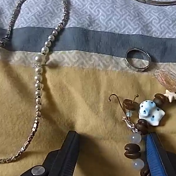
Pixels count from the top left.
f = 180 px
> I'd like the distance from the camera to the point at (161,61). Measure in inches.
From the look of it, the point at (161,61) is 5.1 inches from the camera.
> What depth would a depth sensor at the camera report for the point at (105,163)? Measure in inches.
The distance from the camera to the point at (105,163) is 3.9 inches.
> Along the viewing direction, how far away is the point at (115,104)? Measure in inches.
From the viewpoint of this photo, the point at (115,104) is 4.5 inches away.
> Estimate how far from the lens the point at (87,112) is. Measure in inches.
The point at (87,112) sits 4.4 inches from the camera.
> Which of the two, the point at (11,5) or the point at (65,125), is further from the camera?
Depth comparison of the point at (11,5) and the point at (65,125): the farther is the point at (11,5).
